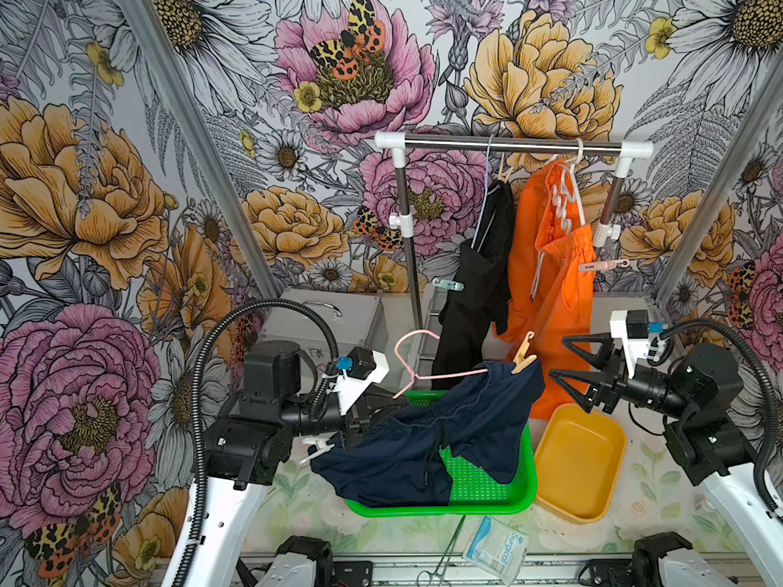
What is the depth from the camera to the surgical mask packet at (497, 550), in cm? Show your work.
Real size ≈ 10.7 cm
Edge pixels: (471, 537), (523, 563)
Size in the image = √((523 − 471)² + (563 − 537)²) = 58 px
Focal length ≈ 410 px
Depth = focal length × real size / size in the image = 410 × 10.7 / 58 = 75.6 cm
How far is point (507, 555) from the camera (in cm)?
78.1
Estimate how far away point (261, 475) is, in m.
0.45
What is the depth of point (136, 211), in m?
0.73
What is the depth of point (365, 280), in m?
1.23
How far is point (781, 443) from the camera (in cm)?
83.4
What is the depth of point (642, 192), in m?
1.02
